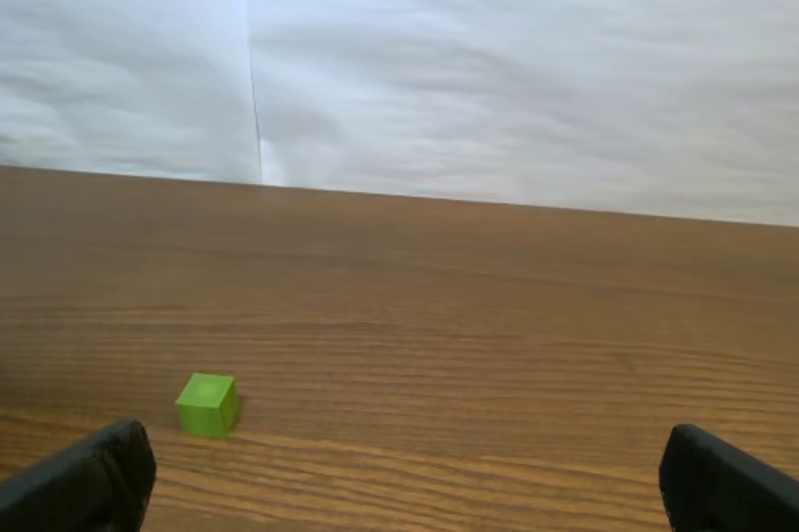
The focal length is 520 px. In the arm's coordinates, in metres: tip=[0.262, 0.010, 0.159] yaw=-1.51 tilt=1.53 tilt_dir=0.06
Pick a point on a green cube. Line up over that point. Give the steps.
Green cube: at (208, 404)
Spot straight below the gripper: below the picture
Offset right in the picture: about -0.111 m
Offset up in the picture: about 0.154 m
Picture right, in the arm's axes = (cos(yaw), sin(yaw)) = (cos(-1.51), sin(-1.51)) = (0.061, -0.998)
Picture up, in the arm's axes = (-sin(yaw), cos(yaw)) = (0.998, 0.061)
Move = offset right * picture right + offset up * picture up = -0.111 * (0.061, -0.998) + 0.154 * (0.998, 0.061) = (0.147, 0.120) m
Target = tip + move = (0.262, 0.010) + (0.147, 0.120) = (0.409, 0.130) m
Distance to move = sqrt(0.147^2 + 0.120^2) = 0.190 m
Lined up before moving (within 0.02 m)? 0.190 >= 0.02, so no
